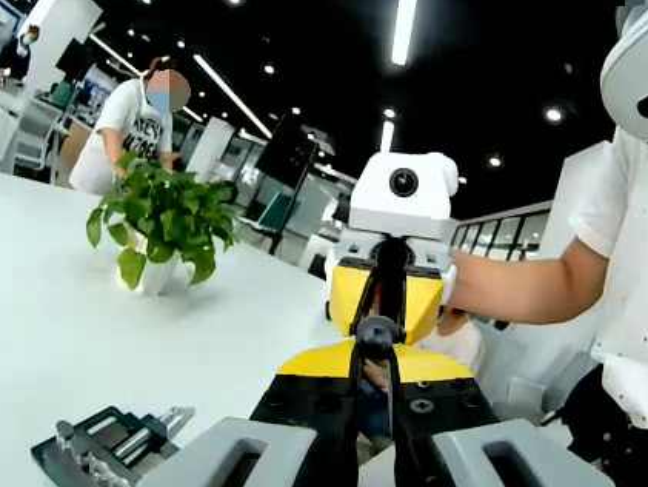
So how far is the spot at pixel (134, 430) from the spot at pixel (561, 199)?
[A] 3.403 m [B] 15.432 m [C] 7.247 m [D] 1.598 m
A
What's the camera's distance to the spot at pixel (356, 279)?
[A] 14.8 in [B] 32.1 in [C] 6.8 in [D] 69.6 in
C
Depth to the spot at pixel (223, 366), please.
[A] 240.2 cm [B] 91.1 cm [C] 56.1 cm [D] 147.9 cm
C
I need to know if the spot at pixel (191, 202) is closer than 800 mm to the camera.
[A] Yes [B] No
A
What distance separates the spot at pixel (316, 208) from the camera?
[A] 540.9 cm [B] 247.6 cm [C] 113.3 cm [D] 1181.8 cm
A
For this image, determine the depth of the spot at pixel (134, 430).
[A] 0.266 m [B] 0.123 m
A
